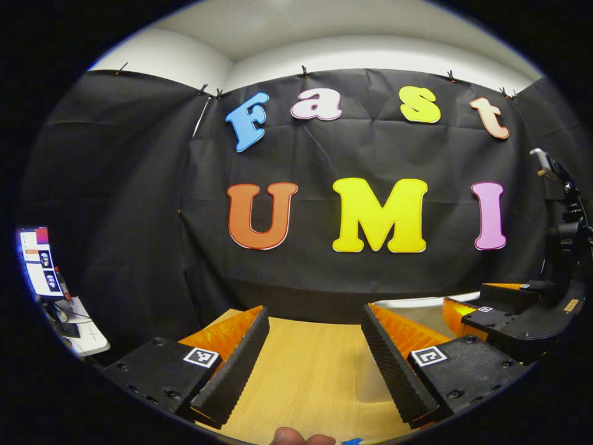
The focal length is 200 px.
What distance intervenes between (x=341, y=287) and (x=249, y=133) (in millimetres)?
904

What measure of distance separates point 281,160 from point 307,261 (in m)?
0.49

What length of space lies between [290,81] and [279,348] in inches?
53.36

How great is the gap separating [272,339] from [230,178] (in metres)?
0.80

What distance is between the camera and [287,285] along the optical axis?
72.8cm

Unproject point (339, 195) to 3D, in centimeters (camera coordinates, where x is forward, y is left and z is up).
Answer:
(69.5, -15.4, 11.1)

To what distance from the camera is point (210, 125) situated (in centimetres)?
97.4

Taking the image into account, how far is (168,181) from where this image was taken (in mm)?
837

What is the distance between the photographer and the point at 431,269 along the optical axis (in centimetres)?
57.6

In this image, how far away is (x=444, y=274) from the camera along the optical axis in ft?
1.78

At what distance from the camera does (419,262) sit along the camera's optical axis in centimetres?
60.6

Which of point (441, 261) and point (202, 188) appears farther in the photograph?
point (202, 188)

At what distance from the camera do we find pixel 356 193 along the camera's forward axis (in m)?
0.68

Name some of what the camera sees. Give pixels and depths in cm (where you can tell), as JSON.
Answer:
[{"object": "light wooden desk", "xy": [309, 371], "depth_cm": 36.8}, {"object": "lit computer monitor", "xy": [41, 262]}, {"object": "black cloth wall", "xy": [130, 204]}, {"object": "cluttered white side table", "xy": [88, 334]}]

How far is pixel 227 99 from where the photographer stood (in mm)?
977

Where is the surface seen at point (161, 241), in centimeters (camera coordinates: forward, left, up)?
(78.0, 64.9, -9.7)

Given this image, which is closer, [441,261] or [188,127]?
[441,261]
